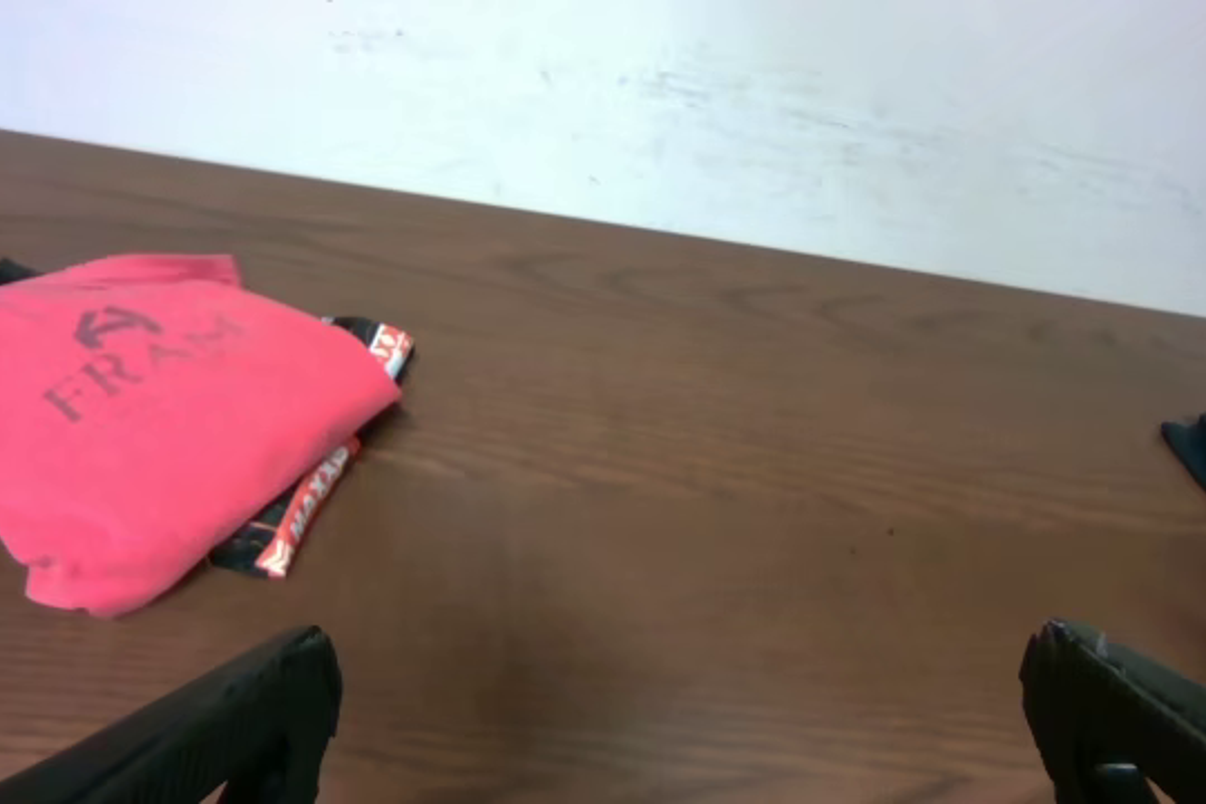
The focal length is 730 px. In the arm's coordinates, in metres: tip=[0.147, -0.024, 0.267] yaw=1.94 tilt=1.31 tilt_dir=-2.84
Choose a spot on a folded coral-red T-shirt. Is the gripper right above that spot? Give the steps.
Folded coral-red T-shirt: at (130, 414)
Where the gripper would land: below the picture
Error right in the picture ~ -0.228 m
Error up in the picture ~ 0.209 m
Picture right, in the arm's axes = (cos(yaw), sin(yaw)) = (cos(1.94), sin(1.94)) = (-0.361, 0.933)
Picture up, in the arm's axes = (-sin(yaw), cos(yaw)) = (-0.933, -0.361)
Move = error right * picture right + error up * picture up = -0.228 * (-0.361, 0.933) + 0.209 * (-0.933, -0.361) = (-0.113, -0.288) m
Target = tip + move = (0.147, -0.024) + (-0.113, -0.288) = (0.034, -0.312) m
Distance to move = sqrt((-0.113)**2 + (-0.288)**2) = 0.309 m
Lined up (within 0.02 m)? 0.309 >= 0.02, so no
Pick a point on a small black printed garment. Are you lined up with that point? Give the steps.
Small black printed garment: at (246, 543)
Where the gripper would land: below the picture
Error right in the picture ~ -0.174 m
Error up in the picture ~ 0.186 m
Picture right, in the arm's axes = (cos(yaw), sin(yaw)) = (cos(1.94), sin(1.94)) = (-0.361, 0.933)
Picture up, in the arm's axes = (-sin(yaw), cos(yaw)) = (-0.933, -0.361)
Move = error right * picture right + error up * picture up = -0.174 * (-0.361, 0.933) + 0.186 * (-0.933, -0.361) = (-0.111, -0.229) m
Target = tip + move = (0.147, -0.024) + (-0.111, -0.229) = (0.036, -0.253) m
Distance to move = sqrt((-0.111)**2 + (-0.229)**2) = 0.254 m
Lined up (within 0.02 m)? 0.254 >= 0.02, so no
